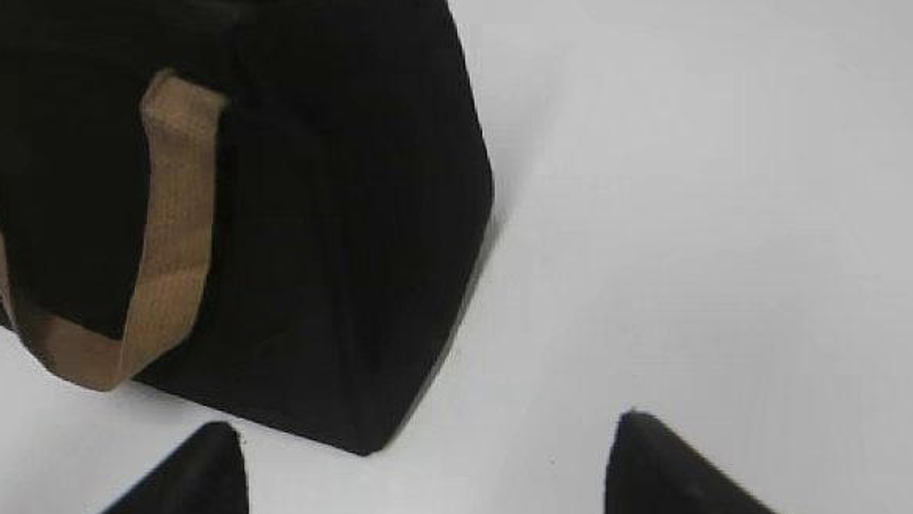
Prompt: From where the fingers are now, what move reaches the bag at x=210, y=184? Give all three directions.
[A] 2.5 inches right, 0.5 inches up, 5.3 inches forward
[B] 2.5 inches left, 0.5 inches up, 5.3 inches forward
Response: [B] 2.5 inches left, 0.5 inches up, 5.3 inches forward

